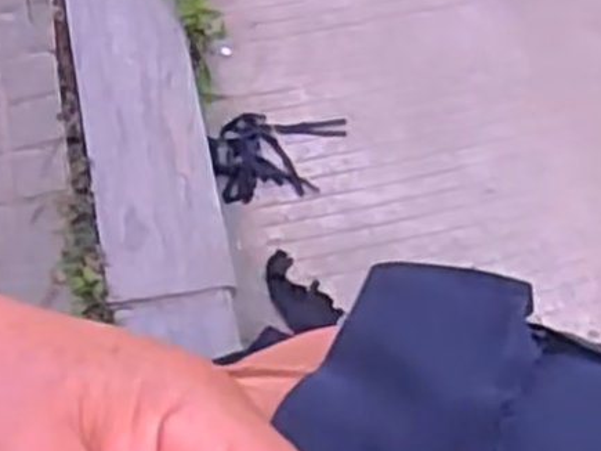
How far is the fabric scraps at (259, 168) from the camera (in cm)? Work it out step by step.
Opposite edges: (209, 137), (345, 136)
Real span ≈ 13.5 cm
Span in the image = √((345 − 209)² + (137 − 136)²) = 136 px
Focal length ≈ 1040 px
Distance from the camera = focal length × real span ÷ span in the image = 1040 × 13.5 ÷ 136 = 103.2 cm
